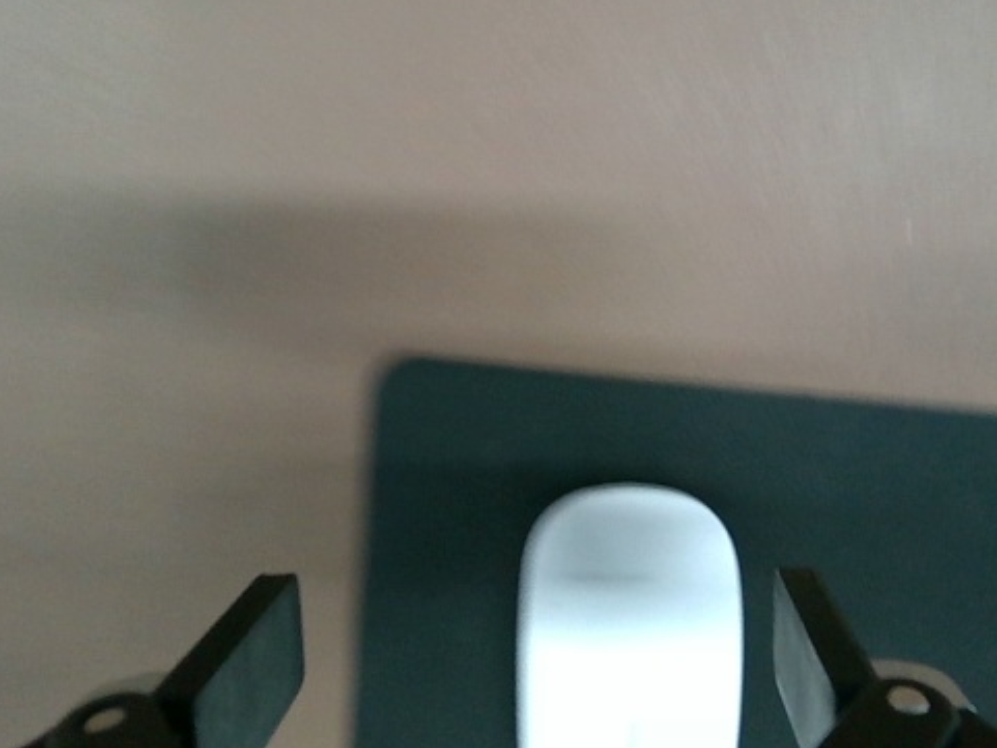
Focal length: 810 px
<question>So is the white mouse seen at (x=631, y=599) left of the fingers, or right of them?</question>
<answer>right</answer>
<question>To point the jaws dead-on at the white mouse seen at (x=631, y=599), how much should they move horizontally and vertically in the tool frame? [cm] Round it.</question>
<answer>2 right, 2 down</answer>
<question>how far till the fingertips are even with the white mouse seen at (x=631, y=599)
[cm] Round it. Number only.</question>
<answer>4</answer>
